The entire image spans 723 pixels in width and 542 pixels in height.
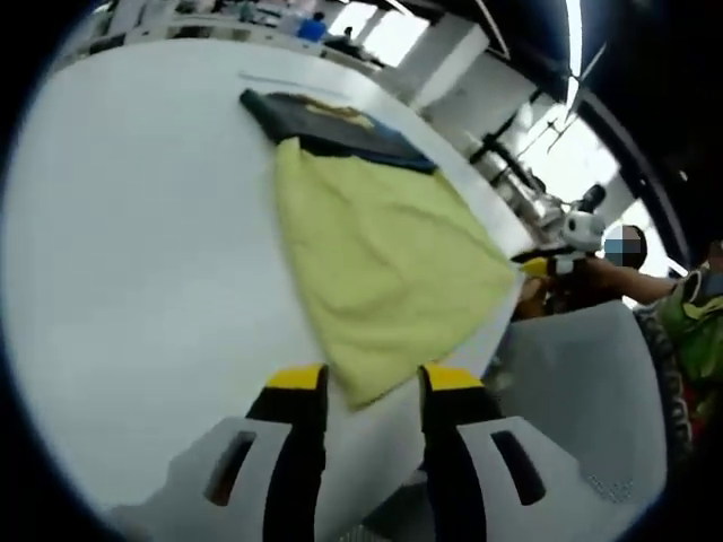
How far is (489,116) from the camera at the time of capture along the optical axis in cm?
345.6

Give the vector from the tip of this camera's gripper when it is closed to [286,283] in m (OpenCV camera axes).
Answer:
(-0.049, -0.039, 0.015)

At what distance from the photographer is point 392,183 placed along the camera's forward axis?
28.5 centimetres

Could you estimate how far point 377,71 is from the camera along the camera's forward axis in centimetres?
201.0

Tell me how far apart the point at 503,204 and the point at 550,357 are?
0.594 metres

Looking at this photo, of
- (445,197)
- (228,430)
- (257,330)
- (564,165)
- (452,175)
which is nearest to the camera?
(228,430)

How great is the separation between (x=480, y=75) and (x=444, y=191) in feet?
16.378

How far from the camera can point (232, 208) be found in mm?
146

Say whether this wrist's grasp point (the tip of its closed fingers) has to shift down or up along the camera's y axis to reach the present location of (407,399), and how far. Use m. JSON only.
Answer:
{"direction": "down", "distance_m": 0.035}

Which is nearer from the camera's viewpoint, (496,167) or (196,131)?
(196,131)

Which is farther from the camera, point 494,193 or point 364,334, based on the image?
point 494,193

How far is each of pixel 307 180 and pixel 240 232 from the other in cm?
8.1

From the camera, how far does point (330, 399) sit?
0.369ft

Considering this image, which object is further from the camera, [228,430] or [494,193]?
[494,193]

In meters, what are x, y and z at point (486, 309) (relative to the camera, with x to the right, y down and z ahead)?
(0.130, 0.051, 0.246)

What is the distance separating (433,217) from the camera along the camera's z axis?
0.291 meters

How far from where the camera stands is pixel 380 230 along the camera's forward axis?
215 millimetres

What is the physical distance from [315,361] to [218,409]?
0.197 feet

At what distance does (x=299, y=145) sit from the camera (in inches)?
8.47

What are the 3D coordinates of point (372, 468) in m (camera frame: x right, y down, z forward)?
(0.001, 0.112, 0.097)

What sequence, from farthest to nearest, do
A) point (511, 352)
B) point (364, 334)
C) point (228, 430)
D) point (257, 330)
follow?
point (511, 352) → point (364, 334) → point (257, 330) → point (228, 430)

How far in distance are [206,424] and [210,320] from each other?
54 mm

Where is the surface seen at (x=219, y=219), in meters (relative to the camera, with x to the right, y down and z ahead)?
(-0.101, -0.030, 0.135)

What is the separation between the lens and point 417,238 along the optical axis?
9.62 inches

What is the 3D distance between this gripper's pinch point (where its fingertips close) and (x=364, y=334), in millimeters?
24

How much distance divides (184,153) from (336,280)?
0.574 ft

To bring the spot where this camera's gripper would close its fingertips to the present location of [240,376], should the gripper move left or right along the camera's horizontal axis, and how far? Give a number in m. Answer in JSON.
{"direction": "left", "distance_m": 0.061}
